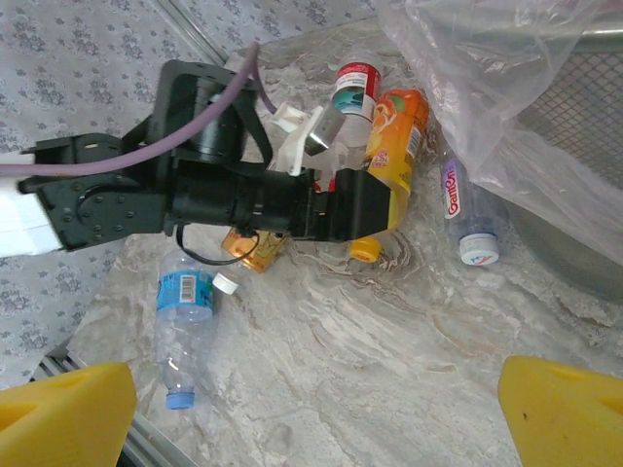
Discarding the one that sits higher in the picture, which of the brown bottle at column 258, row 250 or the blue-labelled bottle at column 185, row 321 is kept? The blue-labelled bottle
Starting a slow upward pan at the bottom of the picture, which would a viewer see before the other: the blue-labelled bottle at column 185, row 321 or the brown bottle at column 258, row 250? The blue-labelled bottle
If the blue-labelled bottle at column 185, row 321 is the target, which direction of camera turn would correct the aim, right or left? Left
